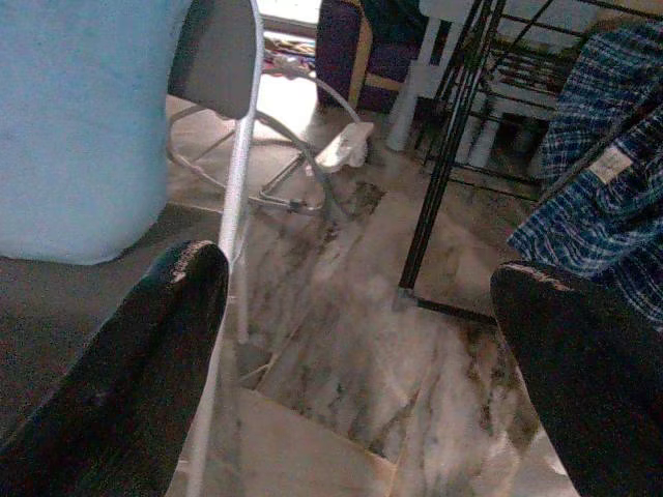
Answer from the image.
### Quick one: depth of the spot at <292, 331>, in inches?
37.7

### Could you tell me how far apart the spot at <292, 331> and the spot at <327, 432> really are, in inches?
9.4

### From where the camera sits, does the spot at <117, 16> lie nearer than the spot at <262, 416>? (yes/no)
yes

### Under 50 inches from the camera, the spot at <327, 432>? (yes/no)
yes

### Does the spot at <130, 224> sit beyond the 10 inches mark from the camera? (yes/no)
yes

